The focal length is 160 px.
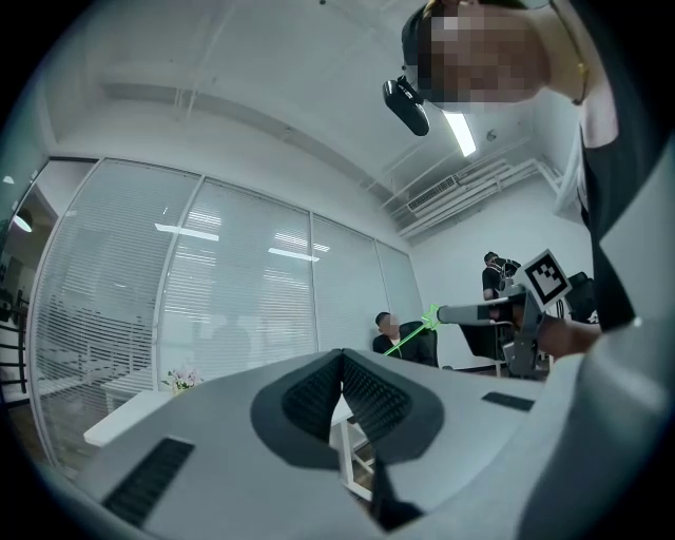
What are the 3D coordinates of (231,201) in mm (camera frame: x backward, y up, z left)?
(-1094, 545, 860)

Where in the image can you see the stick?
(408, 338)

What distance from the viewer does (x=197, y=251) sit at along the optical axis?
83.7 centimetres

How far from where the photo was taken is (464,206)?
199.5 cm

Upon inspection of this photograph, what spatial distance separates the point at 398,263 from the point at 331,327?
1.629 meters

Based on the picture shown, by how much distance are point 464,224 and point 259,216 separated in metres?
2.986

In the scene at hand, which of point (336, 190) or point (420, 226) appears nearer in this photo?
point (336, 190)

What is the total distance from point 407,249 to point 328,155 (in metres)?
2.105

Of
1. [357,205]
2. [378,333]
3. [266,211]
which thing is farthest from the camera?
[357,205]

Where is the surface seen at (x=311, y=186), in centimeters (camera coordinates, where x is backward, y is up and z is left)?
(-175.6, 98.9, 31.1)

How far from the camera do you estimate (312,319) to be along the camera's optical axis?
47.71 inches

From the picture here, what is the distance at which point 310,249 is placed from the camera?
1.442m

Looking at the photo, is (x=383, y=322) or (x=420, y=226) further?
(x=420, y=226)

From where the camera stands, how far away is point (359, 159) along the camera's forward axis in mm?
2051

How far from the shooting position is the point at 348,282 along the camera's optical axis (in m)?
1.594

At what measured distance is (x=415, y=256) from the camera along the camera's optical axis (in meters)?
2.787

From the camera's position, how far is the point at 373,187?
259.9 centimetres

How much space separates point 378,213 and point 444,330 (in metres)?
2.220
